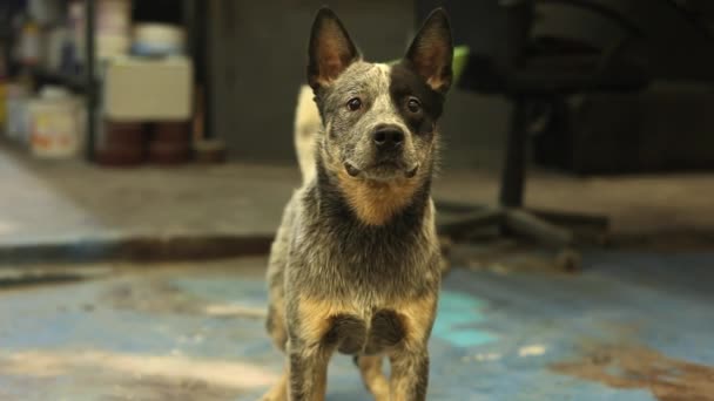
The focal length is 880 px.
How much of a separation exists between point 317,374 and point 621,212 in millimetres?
2810

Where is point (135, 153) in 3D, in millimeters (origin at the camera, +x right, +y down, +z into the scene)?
(-1206, -259, 4805)

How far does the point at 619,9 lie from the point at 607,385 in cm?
158

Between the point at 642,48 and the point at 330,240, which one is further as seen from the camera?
the point at 642,48

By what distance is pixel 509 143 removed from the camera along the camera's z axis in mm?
3418

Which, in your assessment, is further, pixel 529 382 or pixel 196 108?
pixel 196 108

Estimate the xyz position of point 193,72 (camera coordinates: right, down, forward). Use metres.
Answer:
(-0.93, -0.73, 4.99)

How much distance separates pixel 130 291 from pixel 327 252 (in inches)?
54.3

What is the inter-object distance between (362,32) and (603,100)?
1437 mm

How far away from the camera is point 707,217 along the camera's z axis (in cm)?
404

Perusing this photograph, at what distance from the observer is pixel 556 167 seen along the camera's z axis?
5199mm

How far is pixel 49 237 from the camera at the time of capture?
3.09 m

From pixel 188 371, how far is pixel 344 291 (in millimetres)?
711

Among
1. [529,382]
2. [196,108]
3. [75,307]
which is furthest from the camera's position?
[196,108]

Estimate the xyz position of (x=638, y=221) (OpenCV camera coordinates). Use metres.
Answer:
(1.26, 0.09, 3.94)

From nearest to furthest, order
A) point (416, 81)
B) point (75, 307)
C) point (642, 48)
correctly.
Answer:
point (416, 81), point (75, 307), point (642, 48)

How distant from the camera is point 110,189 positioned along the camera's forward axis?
408 cm

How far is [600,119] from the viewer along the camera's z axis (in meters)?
4.96

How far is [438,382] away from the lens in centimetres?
210

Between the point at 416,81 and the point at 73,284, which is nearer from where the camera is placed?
the point at 416,81

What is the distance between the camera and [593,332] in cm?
251

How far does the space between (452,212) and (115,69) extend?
2.07m

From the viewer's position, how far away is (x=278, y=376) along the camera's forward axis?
211cm
